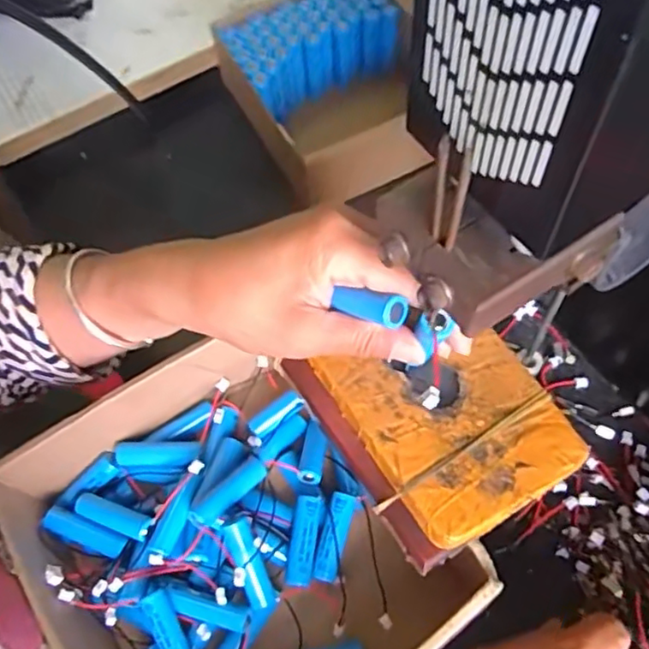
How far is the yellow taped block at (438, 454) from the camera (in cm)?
29.0
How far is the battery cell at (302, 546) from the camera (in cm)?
33.7
